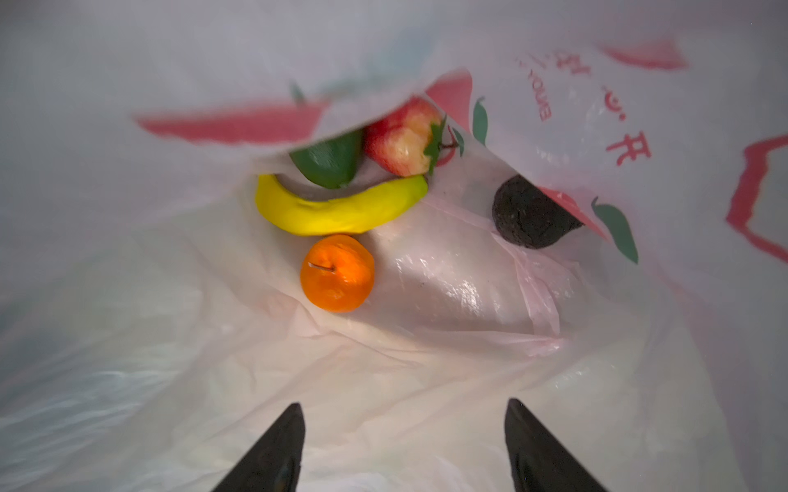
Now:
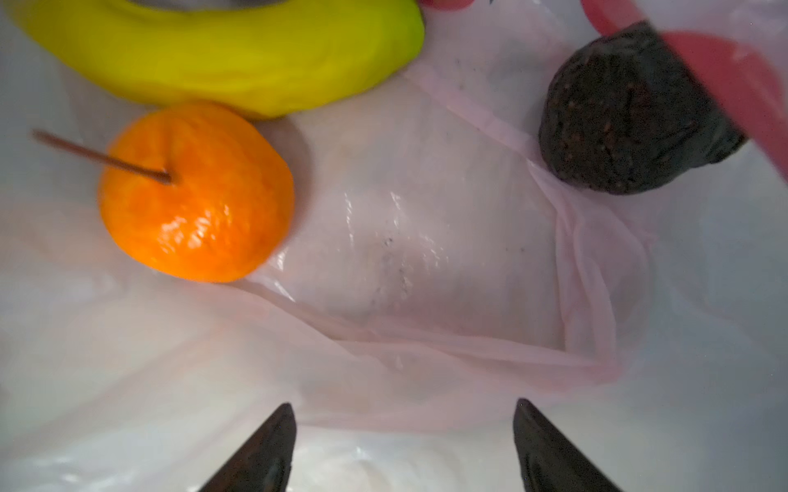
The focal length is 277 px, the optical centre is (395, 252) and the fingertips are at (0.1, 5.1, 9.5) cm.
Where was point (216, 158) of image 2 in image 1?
[349, 259]
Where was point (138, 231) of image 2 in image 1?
[320, 292]
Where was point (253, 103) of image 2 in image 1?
[354, 230]
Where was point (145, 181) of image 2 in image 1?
[323, 272]
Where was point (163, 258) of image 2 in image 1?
[329, 303]
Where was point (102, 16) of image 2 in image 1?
[299, 207]
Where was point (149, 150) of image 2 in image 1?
[324, 259]
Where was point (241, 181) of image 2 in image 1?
[358, 267]
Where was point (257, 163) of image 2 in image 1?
[363, 258]
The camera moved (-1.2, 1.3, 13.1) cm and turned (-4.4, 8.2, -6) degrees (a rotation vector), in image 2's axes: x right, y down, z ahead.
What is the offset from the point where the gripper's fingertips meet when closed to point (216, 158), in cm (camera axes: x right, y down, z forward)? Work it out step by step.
Same point in image 1: (349, 259)
Lens distortion: small
Without the rotation = (349, 259) rotated by (4.4, -8.2, 6) degrees = (308, 230)
Parallax in x = 308 - 216 = 92 px
Pixels from centre = 308 - 395 = -87 px
Depth = (focal length · move right - pixels from centre · move ahead) / parallax = (277 · (-1.2) - (-87) · 13.1) / 92 = (-332.4 - (-1139.7)) / 92 = 807.3 / 92 = 8.8 cm
Right of the camera ≈ -5.7 cm
Down from the camera ≈ -2.8 cm
Offset = (right, down, depth) - fingertips = (-5.7, -2.8, 8.8) - (0.1, 5.1, 9.5) = (-5.8, -7.9, -0.7) cm
Would the fingertips close on that exact spot? no
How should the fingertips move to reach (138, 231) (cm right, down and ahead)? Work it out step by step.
Same point in image 1: (320, 292)
Lens distortion: small
Without the rotation = (320, 292) rotated by (4.4, -8.2, 6) degrees = (273, 261)
Parallax in x = 273 - 138 = 135 px
Pixels from centre = 273 - 395 = -122 px
Depth = (focal length · move right - pixels from centre · move ahead) / parallax = (277 · (-1.2) - (-122) · 13.1) / 135 = (-332.4 - (-1598.2)) / 135 = 1265.8 / 135 = 9.4 cm
Right of the camera = (x - centre x) · depth / focal length = (138 - 395) · 9.4 / 277 = -8.7 cm
Down from the camera = (y - centre y) · depth / focal length = (231 - 252) · 9.4 / 277 = -0.7 cm
Offset = (right, down, depth) - fingertips = (-8.7, -0.7, 9.4) - (0.1, 5.1, 9.5) = (-8.8, -5.8, -0.1) cm
Would the fingertips close on that exact spot? no
